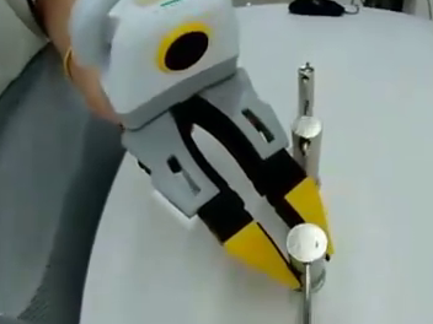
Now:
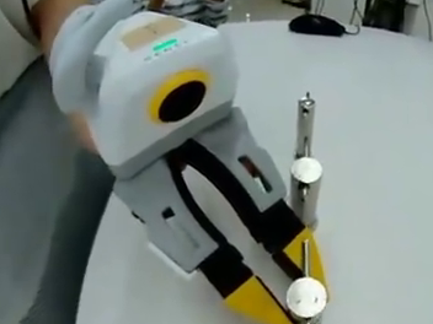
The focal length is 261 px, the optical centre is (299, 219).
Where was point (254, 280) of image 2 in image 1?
[254, 225]
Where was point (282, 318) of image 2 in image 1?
[282, 268]
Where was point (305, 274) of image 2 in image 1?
[306, 220]
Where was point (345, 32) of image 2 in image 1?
[344, 12]
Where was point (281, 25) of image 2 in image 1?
[280, 7]
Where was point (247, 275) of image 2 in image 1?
[248, 220]
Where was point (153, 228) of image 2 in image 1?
[157, 176]
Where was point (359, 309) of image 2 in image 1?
[364, 265]
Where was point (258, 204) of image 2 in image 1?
[260, 152]
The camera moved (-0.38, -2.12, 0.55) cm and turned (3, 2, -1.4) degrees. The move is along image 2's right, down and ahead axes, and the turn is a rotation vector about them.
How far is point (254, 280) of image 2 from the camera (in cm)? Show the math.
Same point in image 1: (254, 225)
Lens distortion: small
With the camera's turn undone = (254, 225) rotated by (-3, -2, 1.4) degrees = (244, 238)
Parallax in y = 238 − 280 = -42 px
Pixels from centre = 238 − 219 = 19 px
Depth = (focal length × move down − pixels from centre × move ahead) / parallax = (261 × (-2.12) − 19 × 0.55) / (-42) = (-553.32 − 10.45) / (-42) = -563.77 / (-42) = 13.4 cm
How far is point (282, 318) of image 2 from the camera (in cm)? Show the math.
Same point in image 1: (282, 268)
Lens distortion: too large to triangulate
Depth ≈ 13.4 cm
